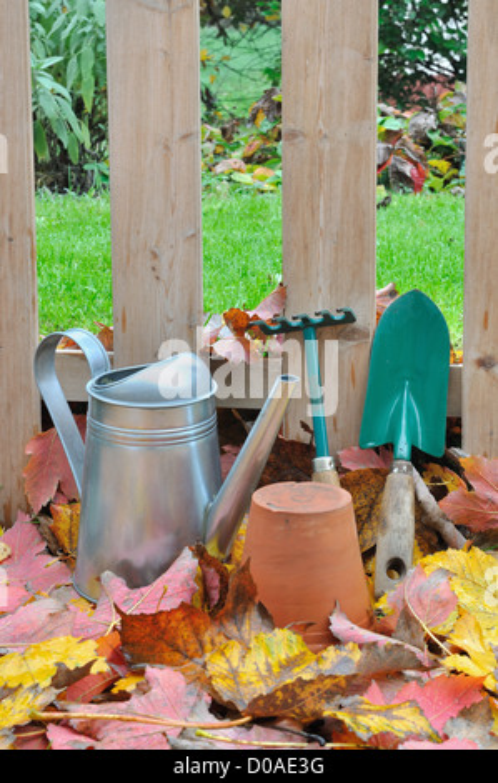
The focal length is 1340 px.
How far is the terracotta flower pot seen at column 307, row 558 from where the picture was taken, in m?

1.090 m

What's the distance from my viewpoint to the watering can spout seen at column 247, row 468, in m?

1.171 m

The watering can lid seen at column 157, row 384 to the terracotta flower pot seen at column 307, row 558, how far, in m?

0.220 m

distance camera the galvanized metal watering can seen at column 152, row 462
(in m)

1.182 m

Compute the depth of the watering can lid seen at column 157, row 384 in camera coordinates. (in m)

1.196 m

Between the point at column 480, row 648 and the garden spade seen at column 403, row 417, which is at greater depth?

The garden spade seen at column 403, row 417

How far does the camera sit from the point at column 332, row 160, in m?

1.304 m

